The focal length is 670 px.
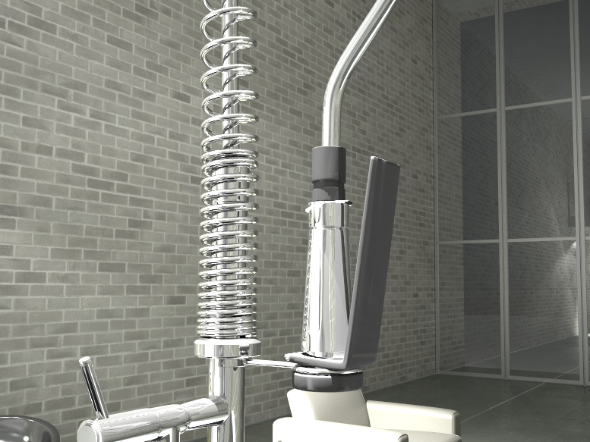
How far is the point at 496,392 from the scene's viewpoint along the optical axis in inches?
331

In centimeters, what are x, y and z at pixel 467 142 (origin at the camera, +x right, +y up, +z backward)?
(264, 121, -1020)

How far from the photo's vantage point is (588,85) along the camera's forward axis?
926 cm

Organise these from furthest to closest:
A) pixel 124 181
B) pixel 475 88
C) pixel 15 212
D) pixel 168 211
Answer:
pixel 475 88 > pixel 168 211 > pixel 124 181 > pixel 15 212

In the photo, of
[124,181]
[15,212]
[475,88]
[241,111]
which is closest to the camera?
[15,212]

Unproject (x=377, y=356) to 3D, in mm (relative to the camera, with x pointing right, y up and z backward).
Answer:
(1070, -1757, -8650)

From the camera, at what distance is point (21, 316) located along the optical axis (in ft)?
14.9

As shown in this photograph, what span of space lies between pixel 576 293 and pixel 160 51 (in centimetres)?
653

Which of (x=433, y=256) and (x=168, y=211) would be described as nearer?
(x=168, y=211)

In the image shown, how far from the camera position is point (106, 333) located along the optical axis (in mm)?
5099

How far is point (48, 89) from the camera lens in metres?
4.80

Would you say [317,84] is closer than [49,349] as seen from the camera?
No

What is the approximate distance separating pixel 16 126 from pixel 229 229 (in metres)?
4.62

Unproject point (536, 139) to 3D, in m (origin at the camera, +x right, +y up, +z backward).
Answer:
(3.50, 1.18, -9.61)

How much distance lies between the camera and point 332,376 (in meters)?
0.32

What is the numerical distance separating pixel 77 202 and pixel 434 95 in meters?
7.03

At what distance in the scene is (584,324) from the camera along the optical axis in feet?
29.6

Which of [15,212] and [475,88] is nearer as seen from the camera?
[15,212]

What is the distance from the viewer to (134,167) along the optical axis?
541 cm

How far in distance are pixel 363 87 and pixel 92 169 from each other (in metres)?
4.52

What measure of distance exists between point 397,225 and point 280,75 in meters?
3.12

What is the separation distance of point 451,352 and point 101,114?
6.82 metres

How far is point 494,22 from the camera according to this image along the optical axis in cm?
1012
